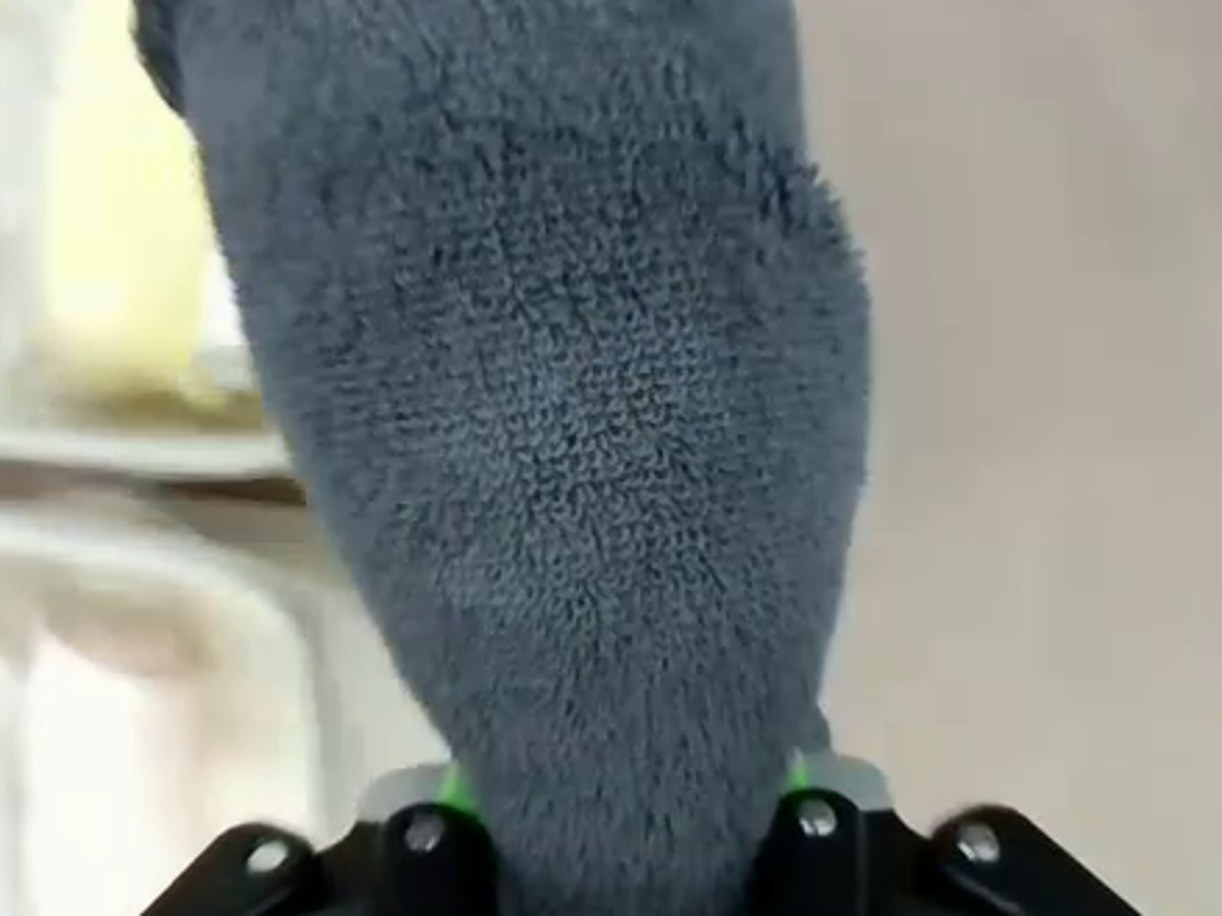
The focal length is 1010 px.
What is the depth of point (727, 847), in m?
0.103
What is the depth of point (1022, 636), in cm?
34.4
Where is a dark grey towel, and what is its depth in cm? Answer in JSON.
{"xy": [466, 23], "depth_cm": 8.9}
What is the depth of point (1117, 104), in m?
0.341
